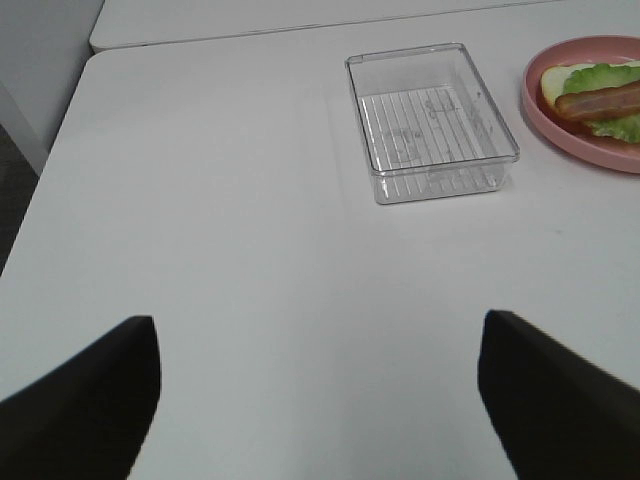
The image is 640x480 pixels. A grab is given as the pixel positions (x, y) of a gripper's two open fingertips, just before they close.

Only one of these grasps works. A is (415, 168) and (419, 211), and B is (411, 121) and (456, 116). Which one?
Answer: A

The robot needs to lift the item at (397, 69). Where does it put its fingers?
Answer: [[459, 123], [508, 119]]

